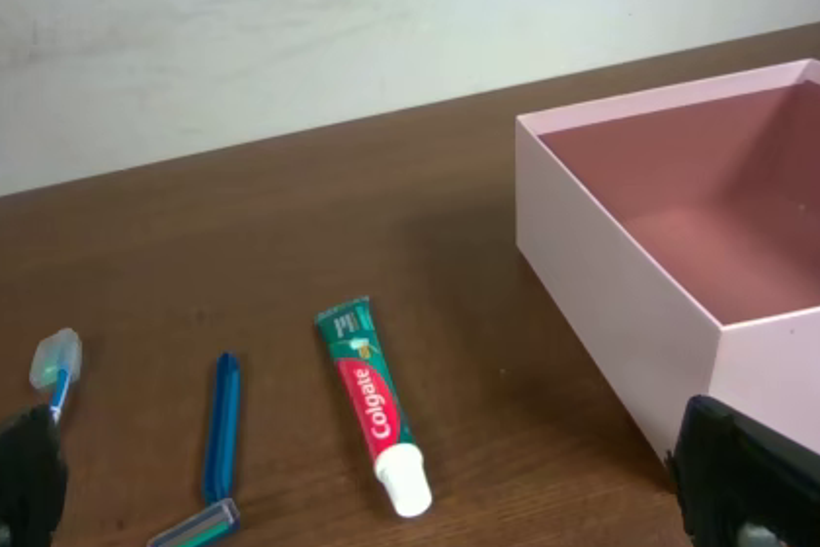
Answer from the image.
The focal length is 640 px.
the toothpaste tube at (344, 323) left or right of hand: left
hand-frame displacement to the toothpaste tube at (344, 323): left by 0.017 m / down by 0.144 m / forward by 0.225 m
